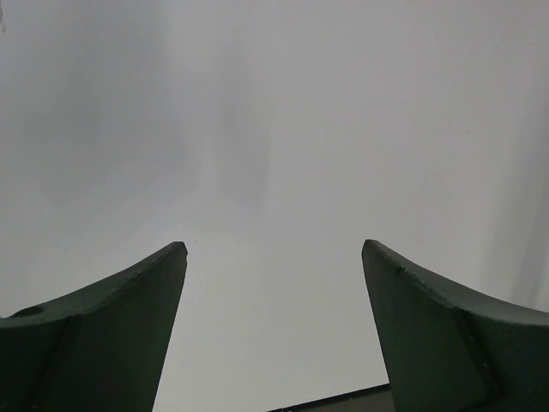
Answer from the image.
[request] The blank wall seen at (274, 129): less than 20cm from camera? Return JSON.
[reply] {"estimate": false}
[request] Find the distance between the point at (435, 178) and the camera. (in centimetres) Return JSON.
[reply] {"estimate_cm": 33.4}
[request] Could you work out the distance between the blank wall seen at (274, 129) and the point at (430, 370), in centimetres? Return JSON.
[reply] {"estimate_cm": 20.6}
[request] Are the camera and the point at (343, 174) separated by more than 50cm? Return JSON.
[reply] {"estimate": false}
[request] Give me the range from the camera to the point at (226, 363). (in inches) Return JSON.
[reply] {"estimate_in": 11.5}
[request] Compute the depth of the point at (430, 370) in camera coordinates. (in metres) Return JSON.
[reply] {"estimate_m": 0.084}
